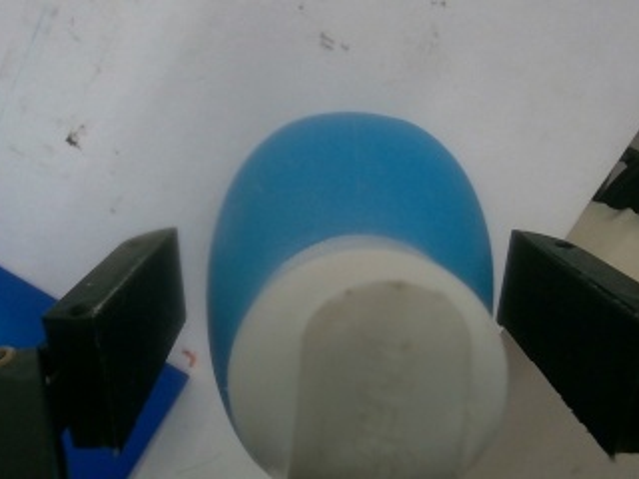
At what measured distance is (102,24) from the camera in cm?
21.7

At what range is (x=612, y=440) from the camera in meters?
0.077

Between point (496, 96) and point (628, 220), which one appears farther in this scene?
point (628, 220)

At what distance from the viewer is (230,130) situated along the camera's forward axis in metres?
0.227

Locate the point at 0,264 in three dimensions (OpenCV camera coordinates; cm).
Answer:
(-18.1, 1.4, 23.6)

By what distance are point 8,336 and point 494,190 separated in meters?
0.251

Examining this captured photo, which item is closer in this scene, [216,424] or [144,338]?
[144,338]

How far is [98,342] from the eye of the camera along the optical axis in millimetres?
70

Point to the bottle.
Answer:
(346,210)

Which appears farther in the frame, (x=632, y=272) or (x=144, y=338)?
(x=632, y=272)

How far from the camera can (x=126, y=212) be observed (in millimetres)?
233

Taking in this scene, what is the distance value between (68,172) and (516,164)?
240mm

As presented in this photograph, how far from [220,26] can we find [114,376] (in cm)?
19.6

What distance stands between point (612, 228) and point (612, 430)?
36.3cm

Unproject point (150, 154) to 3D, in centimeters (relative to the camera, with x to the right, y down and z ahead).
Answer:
(-9.1, -4.5, 22.8)

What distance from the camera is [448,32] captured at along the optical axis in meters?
0.220

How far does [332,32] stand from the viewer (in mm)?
220

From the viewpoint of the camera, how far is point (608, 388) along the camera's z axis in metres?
0.078
